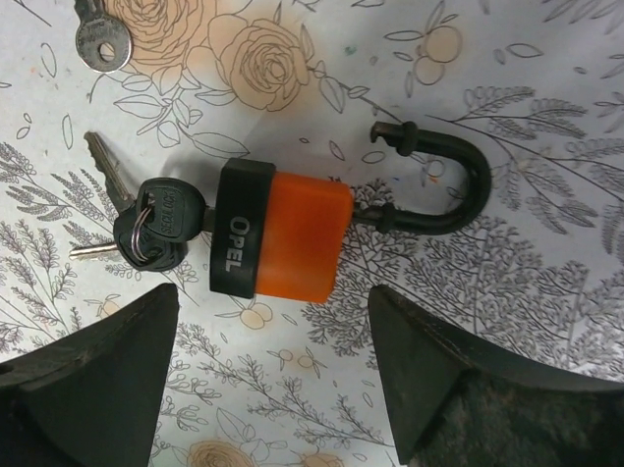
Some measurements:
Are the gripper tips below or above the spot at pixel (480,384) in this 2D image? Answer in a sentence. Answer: The gripper tips appear above the spot at pixel (480,384) in the 2D image.
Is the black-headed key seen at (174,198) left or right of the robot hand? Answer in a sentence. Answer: In this image, the black-headed key seen at (174,198) sits on the gripper's left.
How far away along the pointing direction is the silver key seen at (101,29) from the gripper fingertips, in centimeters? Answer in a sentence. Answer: The fingertips would come level with the silver key seen at (101,29) after a forward move of 5.8 cm.
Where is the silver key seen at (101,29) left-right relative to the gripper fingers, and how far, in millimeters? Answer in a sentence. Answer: Lining my fingers up with the silver key seen at (101,29) takes a sideways move of 56 mm to the left.
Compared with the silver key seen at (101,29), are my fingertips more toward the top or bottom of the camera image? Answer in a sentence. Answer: The fingertips are nearer the bottom of the camera image than the silver key seen at (101,29).
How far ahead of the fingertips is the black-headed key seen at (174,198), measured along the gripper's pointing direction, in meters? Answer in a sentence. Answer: The axial distance from the jaws to the black-headed key seen at (174,198) is 0.020 m.
